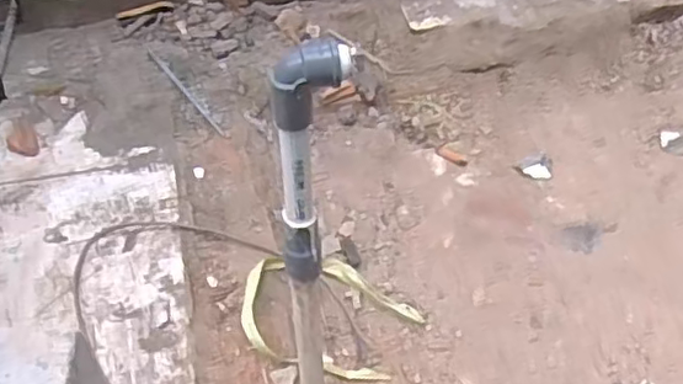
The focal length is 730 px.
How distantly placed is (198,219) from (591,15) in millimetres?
756

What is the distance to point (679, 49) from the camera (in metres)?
1.283

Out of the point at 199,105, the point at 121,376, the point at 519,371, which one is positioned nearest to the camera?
the point at 121,376

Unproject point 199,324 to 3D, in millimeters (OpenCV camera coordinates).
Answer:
(-166, 155, 845)

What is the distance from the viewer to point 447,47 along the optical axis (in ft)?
4.037

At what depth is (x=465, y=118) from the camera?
1.192 meters

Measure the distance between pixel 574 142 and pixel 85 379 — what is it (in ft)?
2.700

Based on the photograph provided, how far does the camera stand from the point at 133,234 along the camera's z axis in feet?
3.047

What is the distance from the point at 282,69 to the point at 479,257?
58.5cm

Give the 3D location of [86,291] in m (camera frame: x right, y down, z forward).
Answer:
(-0.307, 0.119, 0.866)

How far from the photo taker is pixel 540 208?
1052mm

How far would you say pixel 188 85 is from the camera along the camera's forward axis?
1.129m

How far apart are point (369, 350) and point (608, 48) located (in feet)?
2.318

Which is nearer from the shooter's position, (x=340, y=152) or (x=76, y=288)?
(x=76, y=288)

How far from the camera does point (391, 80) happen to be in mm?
1220

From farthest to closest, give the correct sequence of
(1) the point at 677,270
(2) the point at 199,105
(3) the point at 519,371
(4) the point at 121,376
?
(2) the point at 199,105
(1) the point at 677,270
(3) the point at 519,371
(4) the point at 121,376

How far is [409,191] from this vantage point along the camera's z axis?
1.087m

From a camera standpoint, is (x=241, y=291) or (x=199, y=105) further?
(x=199, y=105)

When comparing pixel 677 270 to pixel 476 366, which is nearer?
pixel 476 366

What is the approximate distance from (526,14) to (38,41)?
82.8 centimetres

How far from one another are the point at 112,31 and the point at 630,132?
0.863 m

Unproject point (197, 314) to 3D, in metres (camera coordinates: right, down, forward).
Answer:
(-0.170, 0.145, 0.855)

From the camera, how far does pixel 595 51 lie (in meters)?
1.258
